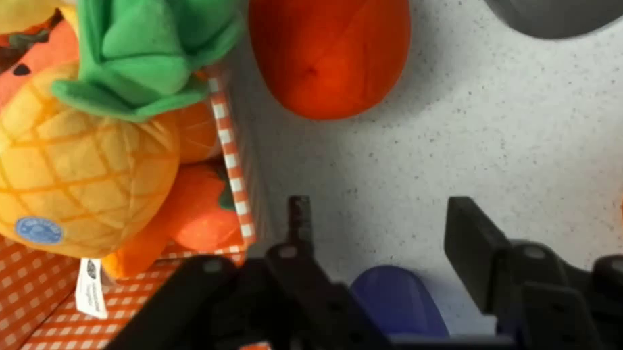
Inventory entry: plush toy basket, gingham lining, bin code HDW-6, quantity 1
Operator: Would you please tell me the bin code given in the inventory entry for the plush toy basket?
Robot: HDW-6
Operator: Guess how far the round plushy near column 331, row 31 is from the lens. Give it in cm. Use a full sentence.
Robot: In this image, the depth of the round plushy near column 331, row 31 is roughly 19.8 cm.
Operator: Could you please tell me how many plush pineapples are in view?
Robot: There is one plush pineapple.
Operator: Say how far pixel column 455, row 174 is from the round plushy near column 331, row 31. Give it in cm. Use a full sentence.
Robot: The estimated distance from the round plushy near column 331, row 31 to pixel column 455, row 174 is 13.1 cm.
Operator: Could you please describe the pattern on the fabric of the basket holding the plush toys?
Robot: Orange and white checks
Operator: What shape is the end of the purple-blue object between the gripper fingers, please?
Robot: Rounded
